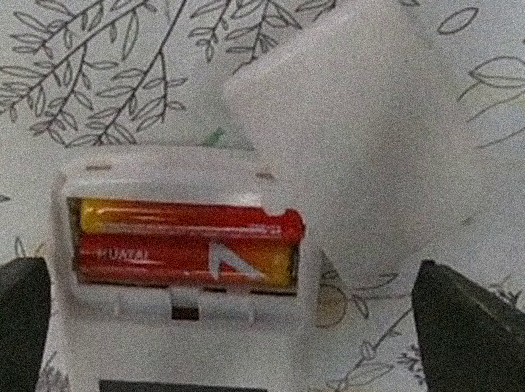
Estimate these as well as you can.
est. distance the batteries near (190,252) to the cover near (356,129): 1.6 inches.
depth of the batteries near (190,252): 6.0 inches.
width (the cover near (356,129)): 1.4 inches.
